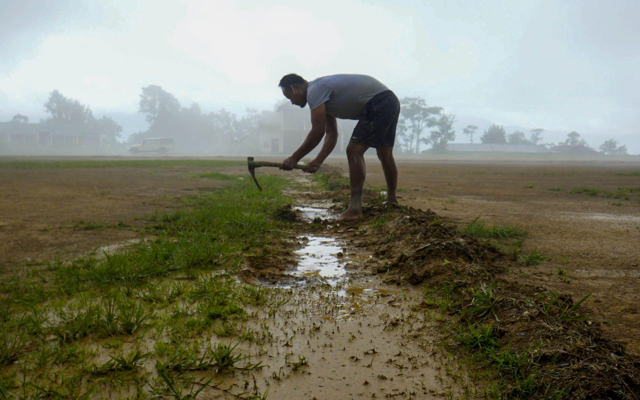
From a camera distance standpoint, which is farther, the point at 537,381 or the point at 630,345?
the point at 630,345

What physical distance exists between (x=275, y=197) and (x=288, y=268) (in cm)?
379

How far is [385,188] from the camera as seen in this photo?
328 inches

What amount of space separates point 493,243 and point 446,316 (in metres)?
1.67

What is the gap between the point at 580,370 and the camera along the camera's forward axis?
1422 millimetres

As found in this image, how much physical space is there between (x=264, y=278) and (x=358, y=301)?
70 centimetres

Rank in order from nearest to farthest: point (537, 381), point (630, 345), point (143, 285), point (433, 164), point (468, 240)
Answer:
point (537, 381)
point (630, 345)
point (143, 285)
point (468, 240)
point (433, 164)

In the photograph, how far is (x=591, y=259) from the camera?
3078 mm

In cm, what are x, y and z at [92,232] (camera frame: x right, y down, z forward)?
(-206, 30, 394)

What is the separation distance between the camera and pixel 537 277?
2617 millimetres

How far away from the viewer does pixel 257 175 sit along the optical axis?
1186 centimetres

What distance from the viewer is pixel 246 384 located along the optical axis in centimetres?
154

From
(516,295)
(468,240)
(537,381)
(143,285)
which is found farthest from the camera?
(468,240)

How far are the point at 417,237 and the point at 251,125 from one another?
7815 centimetres

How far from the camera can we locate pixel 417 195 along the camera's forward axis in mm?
7594

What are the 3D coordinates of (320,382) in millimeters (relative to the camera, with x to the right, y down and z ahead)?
(3, 652, 1553)

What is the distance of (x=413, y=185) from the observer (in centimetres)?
999

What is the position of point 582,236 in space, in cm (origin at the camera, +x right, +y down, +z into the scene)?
(232, 33, 385)

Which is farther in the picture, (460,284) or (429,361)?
(460,284)

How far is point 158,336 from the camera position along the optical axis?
73.4 inches

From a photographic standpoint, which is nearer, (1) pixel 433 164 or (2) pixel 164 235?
(2) pixel 164 235

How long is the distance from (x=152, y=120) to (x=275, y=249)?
261 ft

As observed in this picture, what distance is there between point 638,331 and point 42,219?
5007mm
